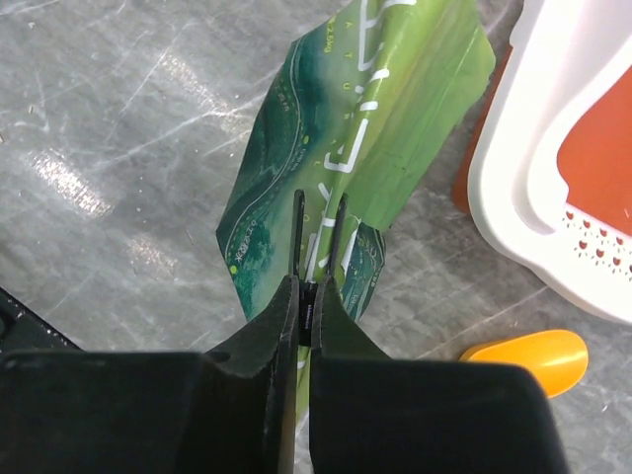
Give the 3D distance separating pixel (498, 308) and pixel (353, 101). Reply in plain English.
I get 292mm.
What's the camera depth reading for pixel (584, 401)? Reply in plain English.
Maybe 410mm.
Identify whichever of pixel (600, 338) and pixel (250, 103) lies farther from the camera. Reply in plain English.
That's pixel (600, 338).
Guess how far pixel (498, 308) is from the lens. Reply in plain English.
I'd say 386mm.
